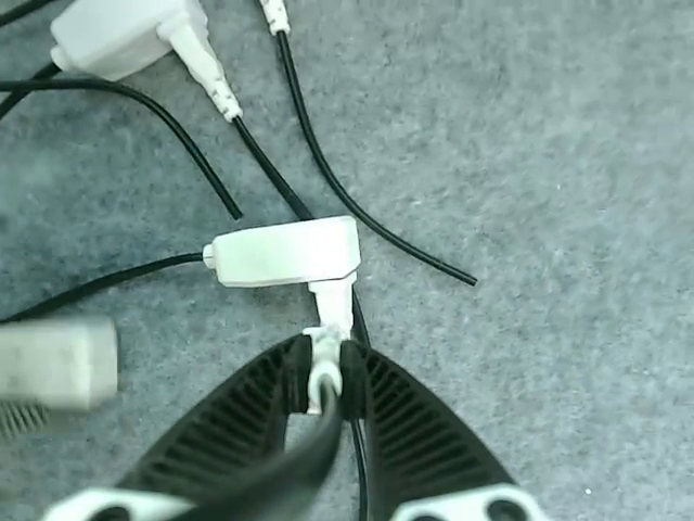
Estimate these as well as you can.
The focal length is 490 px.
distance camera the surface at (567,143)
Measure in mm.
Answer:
187 millimeters
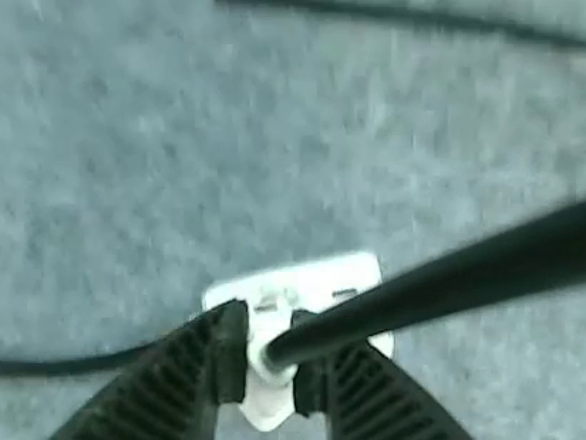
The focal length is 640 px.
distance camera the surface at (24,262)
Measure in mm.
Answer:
199 millimeters
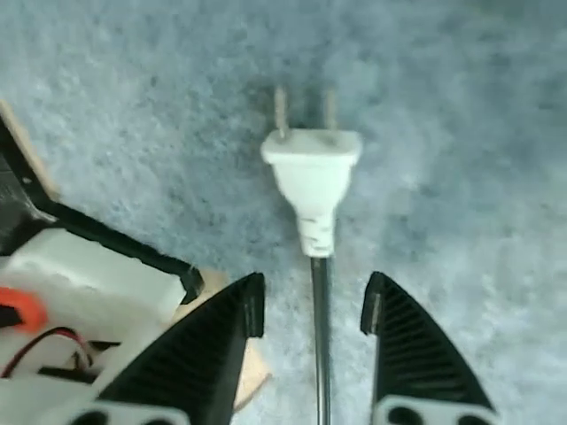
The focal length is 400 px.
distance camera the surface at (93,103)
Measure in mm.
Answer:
116 millimeters
